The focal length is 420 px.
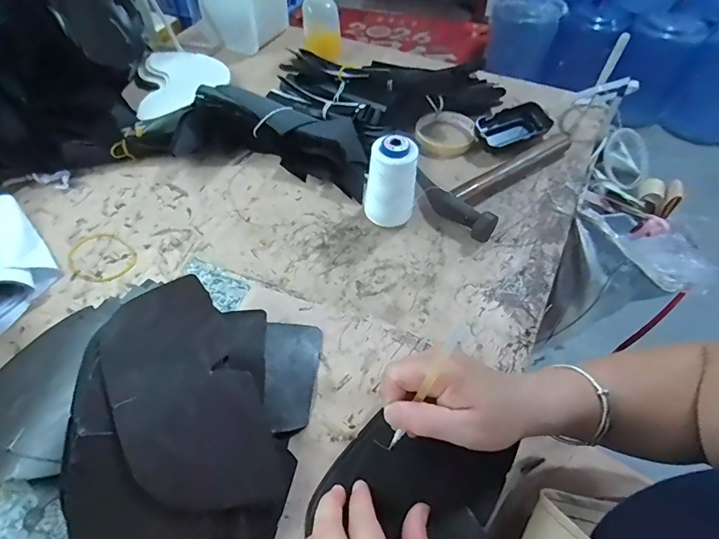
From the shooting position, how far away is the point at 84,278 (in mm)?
454

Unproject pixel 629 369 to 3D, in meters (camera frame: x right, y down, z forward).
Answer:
(0.220, 0.082, 0.357)

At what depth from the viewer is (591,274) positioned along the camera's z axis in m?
0.571

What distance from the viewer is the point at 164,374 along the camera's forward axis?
30.9cm

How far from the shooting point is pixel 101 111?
539 millimetres

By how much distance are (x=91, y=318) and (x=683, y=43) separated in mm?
1937

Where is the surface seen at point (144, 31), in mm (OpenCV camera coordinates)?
(-376, -415, 713)

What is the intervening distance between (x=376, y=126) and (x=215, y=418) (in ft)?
1.368

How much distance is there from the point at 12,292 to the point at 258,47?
0.558 metres

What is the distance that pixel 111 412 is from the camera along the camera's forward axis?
28.6cm

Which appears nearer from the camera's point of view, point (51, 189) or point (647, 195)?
point (51, 189)

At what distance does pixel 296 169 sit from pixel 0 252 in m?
0.348

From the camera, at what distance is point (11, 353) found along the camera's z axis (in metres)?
0.403

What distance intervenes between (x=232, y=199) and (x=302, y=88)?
9.21 inches

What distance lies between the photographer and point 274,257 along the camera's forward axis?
18.84 inches

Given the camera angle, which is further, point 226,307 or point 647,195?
point 647,195

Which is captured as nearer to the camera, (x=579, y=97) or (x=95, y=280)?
(x=95, y=280)

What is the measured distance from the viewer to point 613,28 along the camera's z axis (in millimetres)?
1533

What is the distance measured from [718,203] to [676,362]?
1135mm

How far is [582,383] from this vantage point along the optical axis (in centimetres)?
33.5

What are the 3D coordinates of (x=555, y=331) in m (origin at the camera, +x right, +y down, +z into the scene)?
(0.295, 0.094, 0.653)

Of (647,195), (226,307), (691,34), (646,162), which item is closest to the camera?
(226,307)

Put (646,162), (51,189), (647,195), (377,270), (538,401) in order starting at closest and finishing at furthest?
(538,401) → (377,270) → (51,189) → (647,195) → (646,162)
